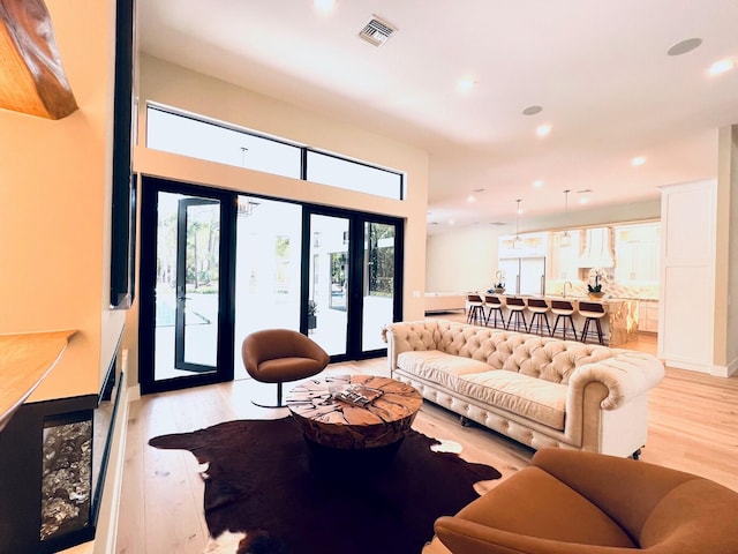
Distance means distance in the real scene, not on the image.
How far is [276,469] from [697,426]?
3.87 meters

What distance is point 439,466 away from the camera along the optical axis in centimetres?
233

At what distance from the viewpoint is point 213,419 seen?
306 centimetres

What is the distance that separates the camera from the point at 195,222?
12.8ft

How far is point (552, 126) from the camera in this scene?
15.7ft

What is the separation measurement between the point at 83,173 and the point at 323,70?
130 inches

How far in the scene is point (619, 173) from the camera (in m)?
6.76

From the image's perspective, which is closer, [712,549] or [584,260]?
[712,549]

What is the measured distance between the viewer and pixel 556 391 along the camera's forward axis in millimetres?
2508

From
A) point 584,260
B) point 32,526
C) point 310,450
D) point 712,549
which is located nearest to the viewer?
point 712,549

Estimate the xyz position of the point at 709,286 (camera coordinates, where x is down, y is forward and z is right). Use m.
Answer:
(0.15, 4.91, 5.15)

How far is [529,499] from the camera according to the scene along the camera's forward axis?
1270 mm

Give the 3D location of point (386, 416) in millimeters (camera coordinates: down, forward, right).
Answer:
(888, 2072, 114)

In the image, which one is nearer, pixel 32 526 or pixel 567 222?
pixel 32 526

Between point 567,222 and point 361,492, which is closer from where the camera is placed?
point 361,492

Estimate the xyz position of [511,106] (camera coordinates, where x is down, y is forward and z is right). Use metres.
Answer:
(-2.24, 4.27, 1.87)

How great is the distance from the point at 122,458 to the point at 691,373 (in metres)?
7.12

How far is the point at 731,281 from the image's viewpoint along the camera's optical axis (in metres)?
4.81

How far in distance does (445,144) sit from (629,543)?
549cm

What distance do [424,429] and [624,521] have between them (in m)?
1.87

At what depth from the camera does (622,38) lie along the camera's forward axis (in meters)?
2.98

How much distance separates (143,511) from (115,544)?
255 millimetres

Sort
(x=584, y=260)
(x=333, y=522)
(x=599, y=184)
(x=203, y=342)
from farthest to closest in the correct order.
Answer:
(x=584, y=260) > (x=599, y=184) > (x=203, y=342) > (x=333, y=522)
